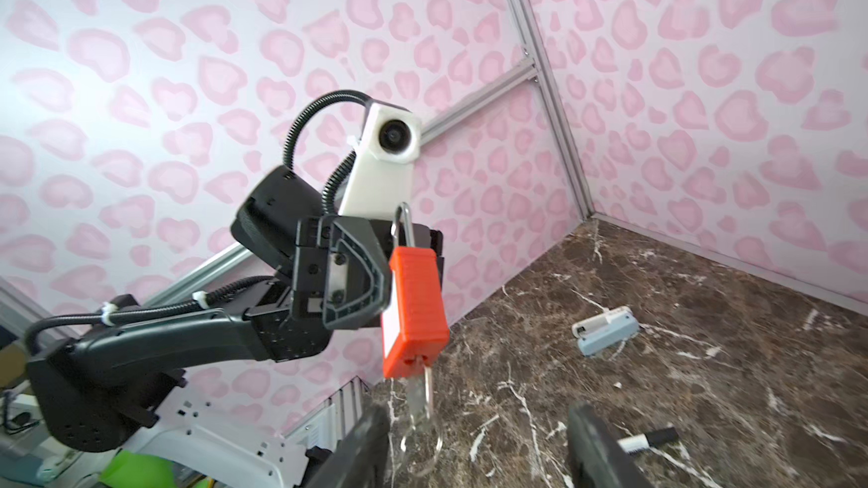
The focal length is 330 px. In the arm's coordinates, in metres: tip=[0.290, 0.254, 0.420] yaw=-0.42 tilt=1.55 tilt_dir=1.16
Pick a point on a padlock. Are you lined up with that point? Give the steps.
Padlock: pixel (416, 334)
Where the gripper would land, going straight down: below the image
Offset right in the image ≈ -0.024 m
Offset up in the image ≈ 0.041 m
Image right, in the arm's axes = (cos(yaw), sin(yaw)) = (cos(-0.42), sin(-0.42)) = (0.913, -0.408)
Image up, in the arm's axes = (-sin(yaw), cos(yaw)) = (0.408, 0.913)
Move = offset right × image right + offset up × image up = -0.024 × (0.913, -0.408) + 0.041 × (0.408, 0.913) = (-0.005, 0.047) m
Target = tip + move = (0.290, 0.254) + (-0.005, 0.047) = (0.285, 0.301) m
Distance to move = √((-0.005)² + 0.047²) = 0.047 m
Lined up (within 0.02 m)? 0.047 ≥ 0.02, so no
